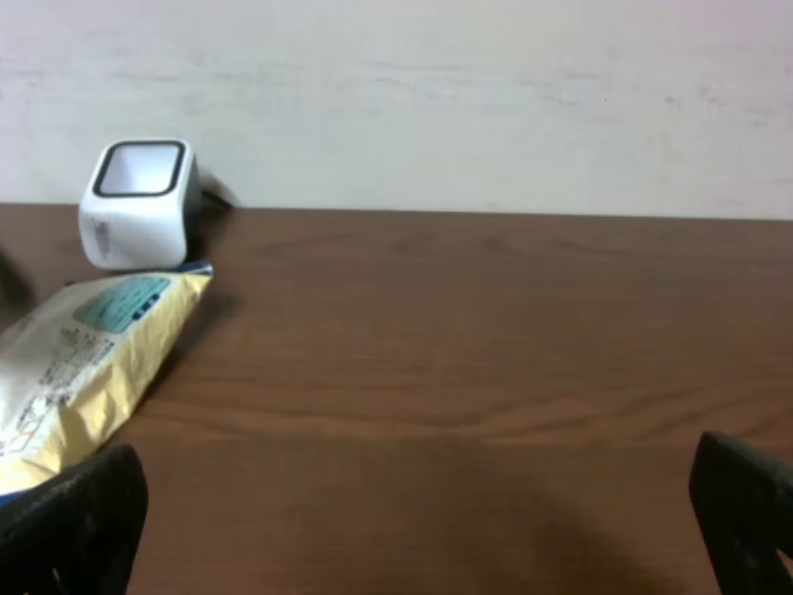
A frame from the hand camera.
- For alignment with the packet, is a left correction of the hand required? True or false?
- True
- How far from the camera would you say the packet is? Answer in a sentence.
- In camera coordinates, the packet has a depth of 28.7 centimeters.
